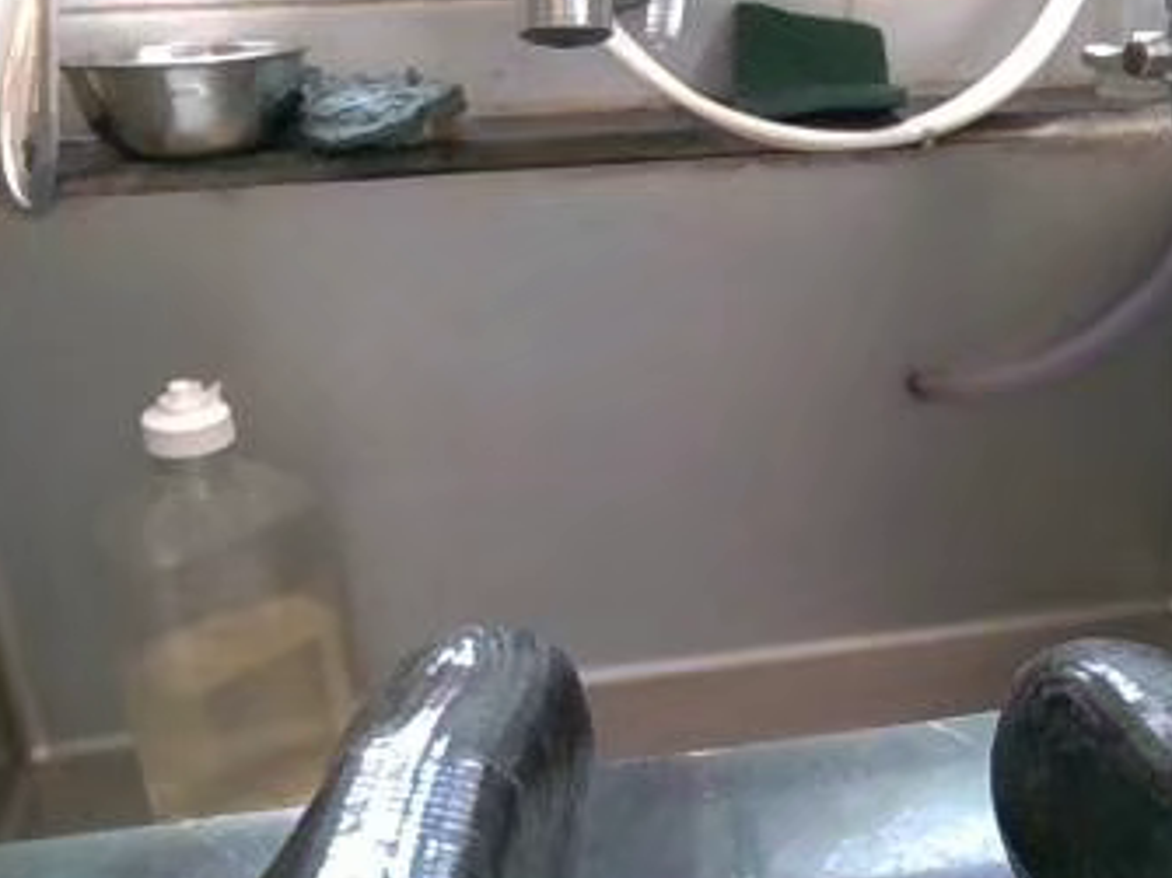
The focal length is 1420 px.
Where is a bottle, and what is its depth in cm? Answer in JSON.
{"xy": [239, 683], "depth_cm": 49.6}
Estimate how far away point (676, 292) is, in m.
0.544
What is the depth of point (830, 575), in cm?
61.2
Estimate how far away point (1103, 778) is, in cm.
8.4
